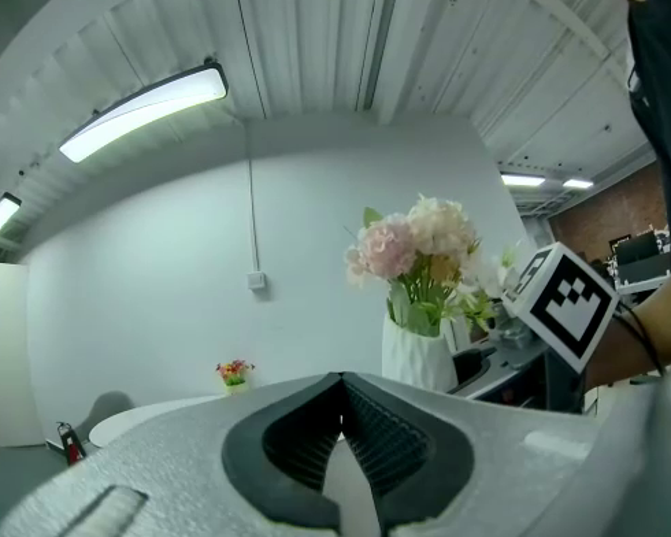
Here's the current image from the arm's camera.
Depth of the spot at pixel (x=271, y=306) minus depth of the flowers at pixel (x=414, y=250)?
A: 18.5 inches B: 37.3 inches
B
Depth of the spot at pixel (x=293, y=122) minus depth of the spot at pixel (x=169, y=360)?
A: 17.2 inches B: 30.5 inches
A
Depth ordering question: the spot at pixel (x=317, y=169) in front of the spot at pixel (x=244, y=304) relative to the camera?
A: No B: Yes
A
